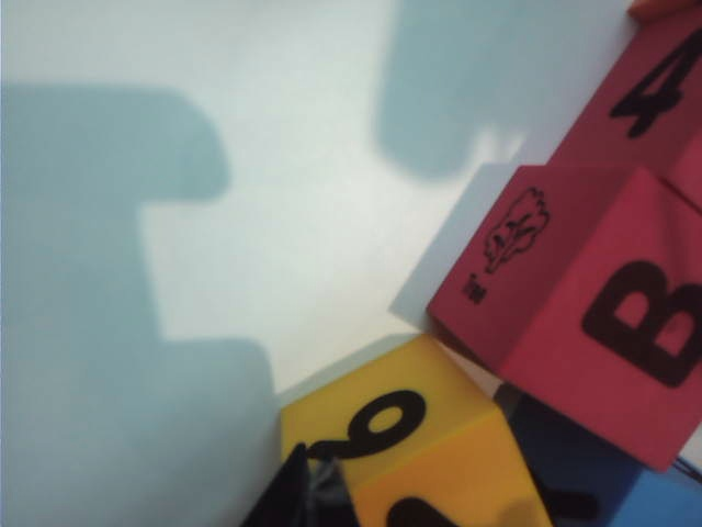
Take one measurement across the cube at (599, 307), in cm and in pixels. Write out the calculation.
Physical size ≈ 5.0 cm
Opposite edges: (540, 399), (675, 192)
Size in pixels = √((675 − 540)² + (399 − 192)²) = 247 px
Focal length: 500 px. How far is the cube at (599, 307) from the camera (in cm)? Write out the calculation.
Depth = focal length × physical size ÷ size in pixels = 500 × 5.0 ÷ 247 = 10.1 cm
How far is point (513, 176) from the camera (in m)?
0.146
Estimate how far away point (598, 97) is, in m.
0.143
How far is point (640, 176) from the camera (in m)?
0.098
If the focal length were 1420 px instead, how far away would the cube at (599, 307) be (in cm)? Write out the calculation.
Depth = focal length × physical size ÷ size in pixels = 1420 × 5.0 ÷ 247 = 28.7 cm
